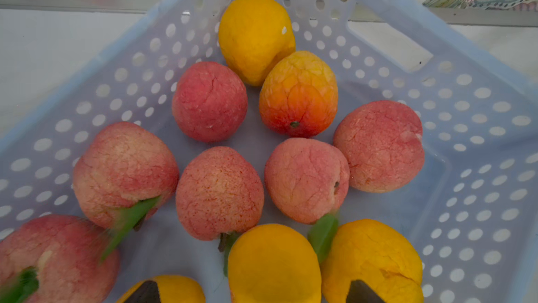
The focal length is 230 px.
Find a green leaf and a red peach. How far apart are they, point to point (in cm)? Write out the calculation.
Green leaf: pixel (3, 300), depth ≈ 11.6 cm
Red peach: pixel (378, 134), depth ≈ 15.8 cm
Offset in the image plane ≈ 22.6 cm
Depth offset = 15.8 − 11.6 = 4.2 cm
Distance = √(offset in the image plane² + depth offset²) = √(22.6² + 4.2²) = 23.0 cm
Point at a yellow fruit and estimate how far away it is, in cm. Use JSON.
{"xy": [256, 36], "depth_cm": 16.9}
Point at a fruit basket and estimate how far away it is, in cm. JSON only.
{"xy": [472, 212], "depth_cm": 15.8}
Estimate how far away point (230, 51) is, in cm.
17.6
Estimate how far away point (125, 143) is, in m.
0.141
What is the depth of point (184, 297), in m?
0.136
